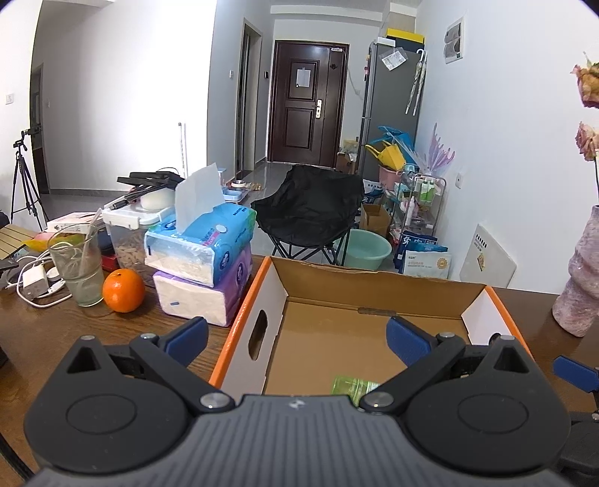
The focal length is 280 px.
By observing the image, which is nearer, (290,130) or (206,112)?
(206,112)

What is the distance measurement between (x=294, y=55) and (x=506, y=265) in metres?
4.209

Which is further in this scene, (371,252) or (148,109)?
(148,109)

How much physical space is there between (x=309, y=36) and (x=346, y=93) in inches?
44.21

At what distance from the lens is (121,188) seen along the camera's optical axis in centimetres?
264.9

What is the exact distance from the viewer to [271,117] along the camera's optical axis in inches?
163.67

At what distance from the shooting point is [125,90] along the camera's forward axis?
2110mm

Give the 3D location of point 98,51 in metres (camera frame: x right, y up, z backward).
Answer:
(-2.213, 2.189, -1.881)

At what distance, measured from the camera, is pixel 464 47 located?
1.243 meters

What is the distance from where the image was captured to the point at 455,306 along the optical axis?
0.365 meters

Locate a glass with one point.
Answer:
[78, 266]

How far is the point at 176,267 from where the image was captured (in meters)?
0.307

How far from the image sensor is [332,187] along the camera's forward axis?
155.0 centimetres

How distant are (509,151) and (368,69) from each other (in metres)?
1.958

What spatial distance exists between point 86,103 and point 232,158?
6.584 ft

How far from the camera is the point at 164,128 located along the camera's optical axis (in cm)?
229.3

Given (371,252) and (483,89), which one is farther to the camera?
(371,252)

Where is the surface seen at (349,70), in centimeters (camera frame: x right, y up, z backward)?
(79.0, 274.8, -360.7)
